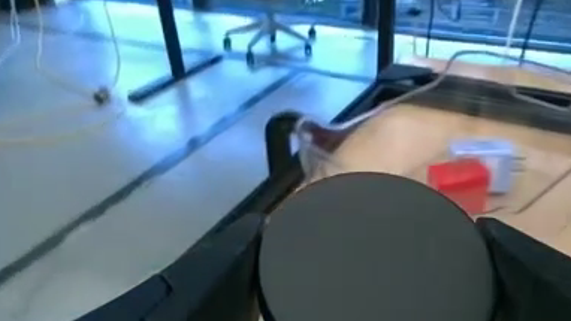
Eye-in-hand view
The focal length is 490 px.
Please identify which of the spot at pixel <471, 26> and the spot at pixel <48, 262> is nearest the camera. spot at pixel <48, 262>
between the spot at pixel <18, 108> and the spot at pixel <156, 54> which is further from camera spot at pixel <156, 54>
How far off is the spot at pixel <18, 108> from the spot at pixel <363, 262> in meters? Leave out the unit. 3.03
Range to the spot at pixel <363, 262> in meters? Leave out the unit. 0.09
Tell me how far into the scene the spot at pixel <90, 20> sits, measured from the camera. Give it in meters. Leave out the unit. 4.12
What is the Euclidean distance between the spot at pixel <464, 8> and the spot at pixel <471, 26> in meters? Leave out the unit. 0.12
